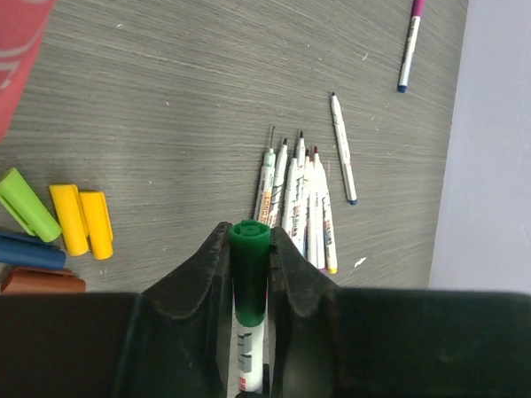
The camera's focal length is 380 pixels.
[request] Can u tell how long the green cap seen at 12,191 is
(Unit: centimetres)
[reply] 4.0
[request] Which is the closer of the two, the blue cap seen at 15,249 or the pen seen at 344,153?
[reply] blue cap
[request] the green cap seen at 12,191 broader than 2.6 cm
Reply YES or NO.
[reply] NO.
